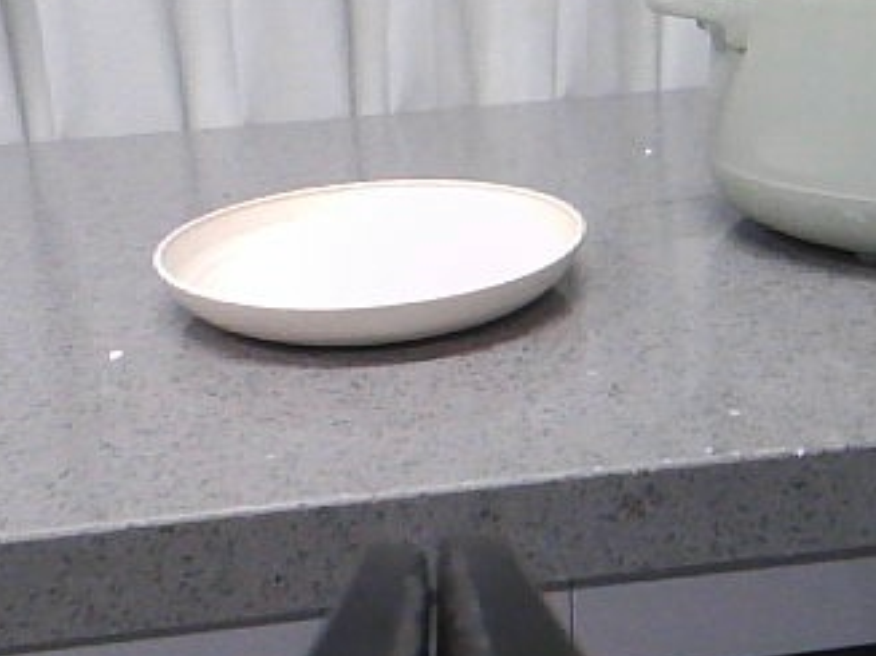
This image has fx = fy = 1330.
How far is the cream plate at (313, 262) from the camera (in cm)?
58.6
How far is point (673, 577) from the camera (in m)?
0.45
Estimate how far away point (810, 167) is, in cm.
57.9
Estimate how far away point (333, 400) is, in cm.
49.8
